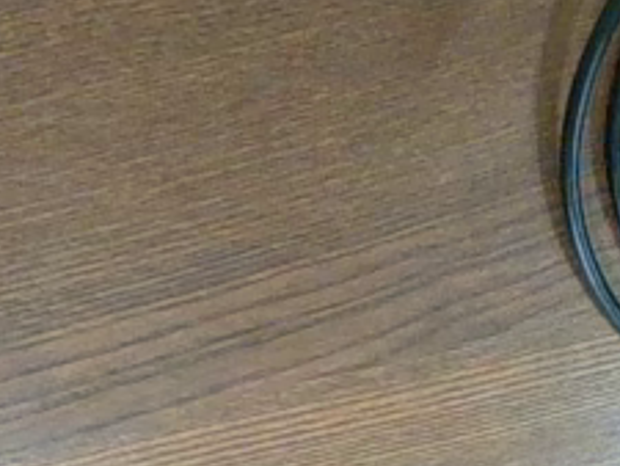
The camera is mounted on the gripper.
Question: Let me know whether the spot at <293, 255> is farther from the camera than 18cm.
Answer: yes

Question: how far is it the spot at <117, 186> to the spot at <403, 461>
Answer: The vector from the spot at <117, 186> to the spot at <403, 461> has a length of 11.7cm.

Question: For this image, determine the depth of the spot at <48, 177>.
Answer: The camera is separated from the spot at <48, 177> by 25.3cm.

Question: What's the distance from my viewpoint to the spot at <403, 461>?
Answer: The spot at <403, 461> sits 27.1cm from the camera.

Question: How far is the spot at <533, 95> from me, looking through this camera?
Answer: The camera sees the spot at <533, 95> at a depth of 25.2cm.

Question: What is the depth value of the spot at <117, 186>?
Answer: The distance from the camera to the spot at <117, 186> is 25.4cm.

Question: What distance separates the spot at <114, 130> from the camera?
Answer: Measured from the camera, the spot at <114, 130> is 25.2cm away.

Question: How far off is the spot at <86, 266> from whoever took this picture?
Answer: Along the camera's viewing axis, the spot at <86, 266> is 25.8cm out.

